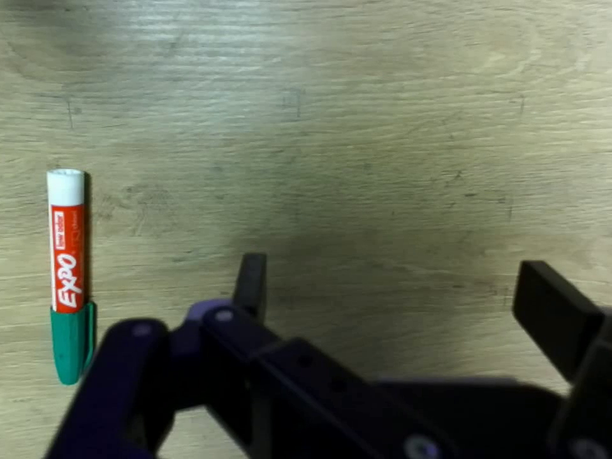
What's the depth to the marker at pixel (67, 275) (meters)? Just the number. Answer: 0.263
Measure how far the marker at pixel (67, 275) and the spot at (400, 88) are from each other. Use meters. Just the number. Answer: 0.217
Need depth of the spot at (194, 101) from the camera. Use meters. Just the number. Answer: 0.258
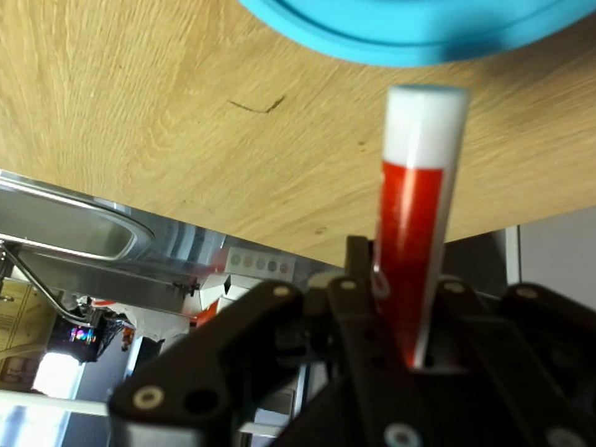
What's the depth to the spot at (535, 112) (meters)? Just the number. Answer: 0.261
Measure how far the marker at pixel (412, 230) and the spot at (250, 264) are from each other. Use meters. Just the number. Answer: 0.780
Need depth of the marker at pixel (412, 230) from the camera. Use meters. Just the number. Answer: 0.119
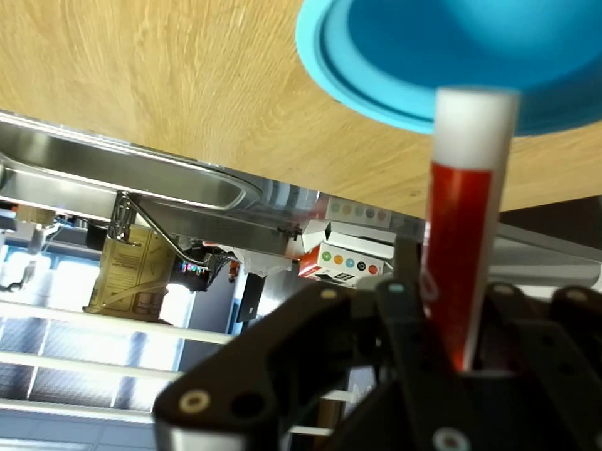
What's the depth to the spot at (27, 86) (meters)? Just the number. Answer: 0.429
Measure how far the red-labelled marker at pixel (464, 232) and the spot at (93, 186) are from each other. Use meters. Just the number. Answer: 0.986
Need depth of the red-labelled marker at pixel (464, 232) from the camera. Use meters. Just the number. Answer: 0.116
